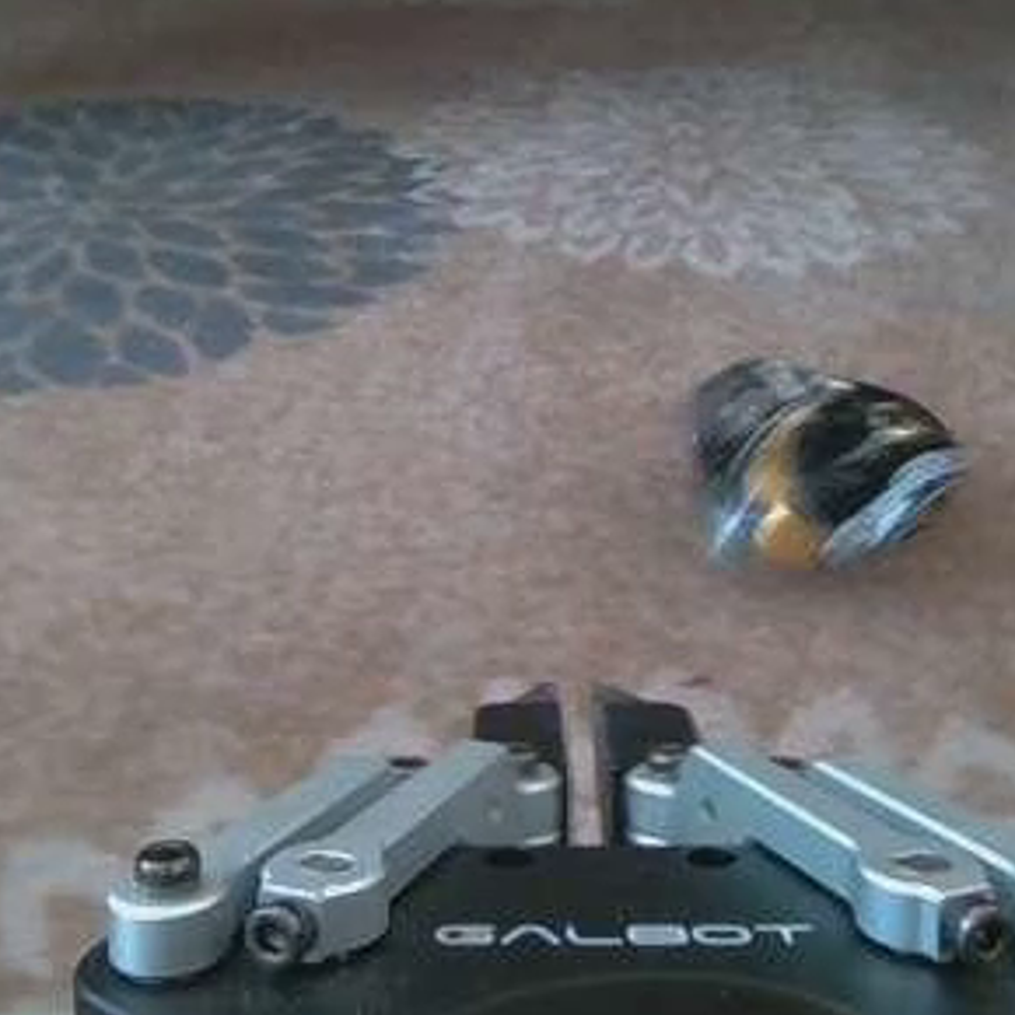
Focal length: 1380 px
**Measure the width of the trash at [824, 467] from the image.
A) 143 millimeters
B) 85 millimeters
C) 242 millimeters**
B)

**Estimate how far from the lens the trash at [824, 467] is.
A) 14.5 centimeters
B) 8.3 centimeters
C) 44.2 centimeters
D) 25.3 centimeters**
C)

